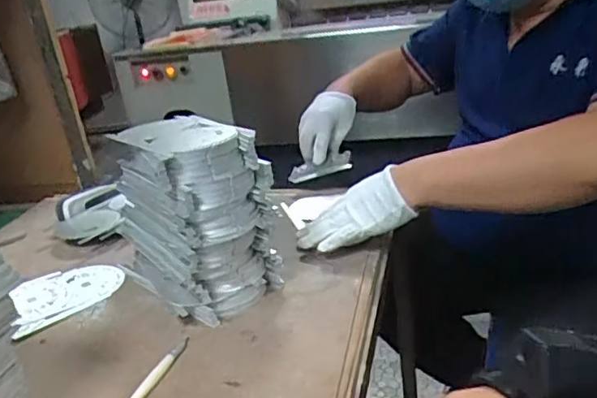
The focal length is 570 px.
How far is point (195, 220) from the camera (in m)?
0.61
